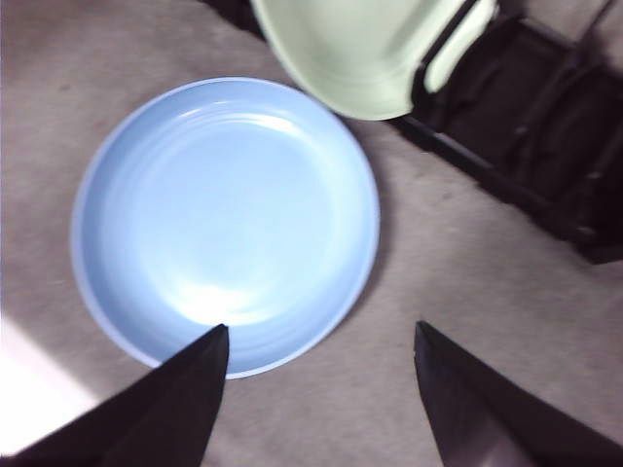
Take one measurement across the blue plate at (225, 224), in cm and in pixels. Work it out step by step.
Real span ≈ 20.5 cm
Opposite edges: (75, 201), (377, 250)
Span in pixels = √((377 - 75)² + (250 - 201)²) = 306 px
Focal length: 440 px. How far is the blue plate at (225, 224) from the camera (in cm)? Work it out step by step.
Distance from the camera = focal length · real span / span in pixels = 440 · 20.5 / 306 = 29.5 cm
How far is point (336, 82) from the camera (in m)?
0.264
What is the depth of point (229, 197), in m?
0.314
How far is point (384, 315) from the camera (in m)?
0.297
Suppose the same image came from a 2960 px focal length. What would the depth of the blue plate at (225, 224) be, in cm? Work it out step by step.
Distance from the camera = focal length · real span / span in pixels = 2960 · 20.5 / 306 = 198.3 cm
